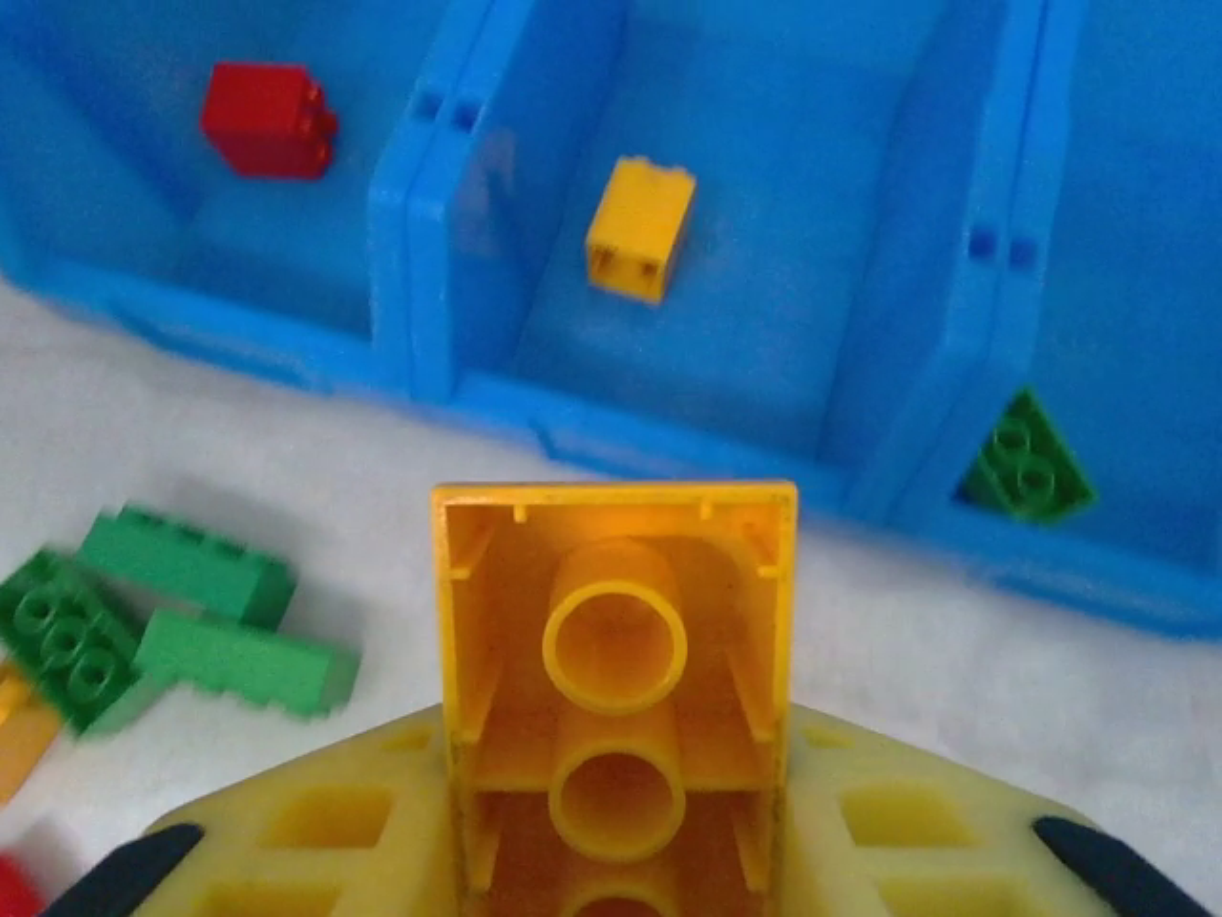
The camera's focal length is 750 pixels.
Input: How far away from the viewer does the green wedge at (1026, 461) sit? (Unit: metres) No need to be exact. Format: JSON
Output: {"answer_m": 0.27}
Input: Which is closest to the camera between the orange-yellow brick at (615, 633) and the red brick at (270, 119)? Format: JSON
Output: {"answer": "orange-yellow brick"}
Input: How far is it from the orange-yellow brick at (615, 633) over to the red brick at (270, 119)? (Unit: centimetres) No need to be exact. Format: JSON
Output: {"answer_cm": 29}
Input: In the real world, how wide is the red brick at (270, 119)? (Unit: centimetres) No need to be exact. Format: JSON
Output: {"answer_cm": 5}
